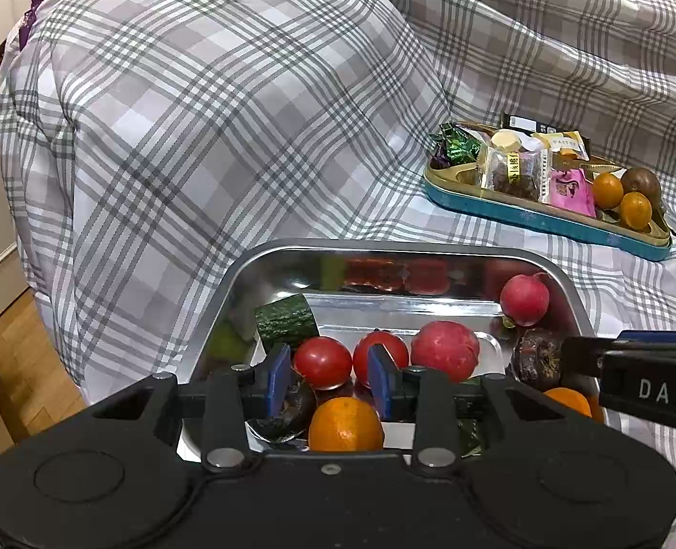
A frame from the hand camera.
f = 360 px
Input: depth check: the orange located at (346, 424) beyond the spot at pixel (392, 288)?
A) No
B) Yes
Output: A)
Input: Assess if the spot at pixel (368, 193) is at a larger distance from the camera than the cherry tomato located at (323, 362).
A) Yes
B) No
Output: A)
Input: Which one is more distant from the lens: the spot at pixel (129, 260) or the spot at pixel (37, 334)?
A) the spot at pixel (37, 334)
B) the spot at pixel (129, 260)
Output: A)
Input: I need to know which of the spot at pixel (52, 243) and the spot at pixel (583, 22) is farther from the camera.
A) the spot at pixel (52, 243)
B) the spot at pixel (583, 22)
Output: B)
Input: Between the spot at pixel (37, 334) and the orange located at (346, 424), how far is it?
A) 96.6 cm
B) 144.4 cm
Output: B)
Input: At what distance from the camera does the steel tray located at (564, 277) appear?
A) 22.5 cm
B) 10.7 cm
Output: A)
